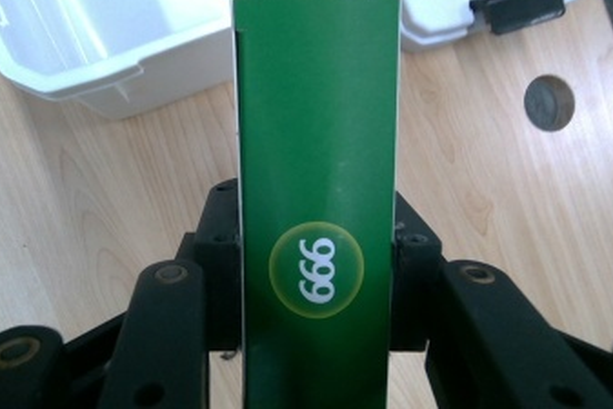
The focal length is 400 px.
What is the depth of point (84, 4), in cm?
28.3
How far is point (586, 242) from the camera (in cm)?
34.3
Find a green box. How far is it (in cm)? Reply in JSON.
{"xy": [315, 40], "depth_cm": 6.7}
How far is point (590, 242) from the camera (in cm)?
34.3
